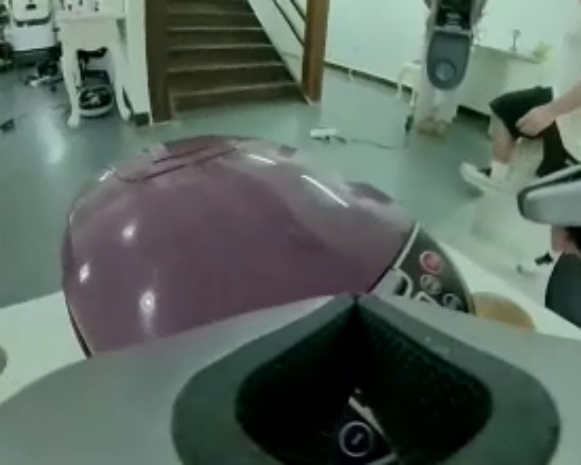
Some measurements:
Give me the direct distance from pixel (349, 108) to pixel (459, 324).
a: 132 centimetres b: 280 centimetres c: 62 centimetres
b
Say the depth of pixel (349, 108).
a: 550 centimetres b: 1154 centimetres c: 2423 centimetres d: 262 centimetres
d
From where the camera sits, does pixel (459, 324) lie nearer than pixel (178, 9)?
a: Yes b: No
a
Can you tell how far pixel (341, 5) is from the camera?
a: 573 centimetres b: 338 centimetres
b
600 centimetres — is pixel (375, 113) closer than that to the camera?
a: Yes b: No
a
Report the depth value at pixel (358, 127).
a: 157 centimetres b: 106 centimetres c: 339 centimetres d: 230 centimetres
d
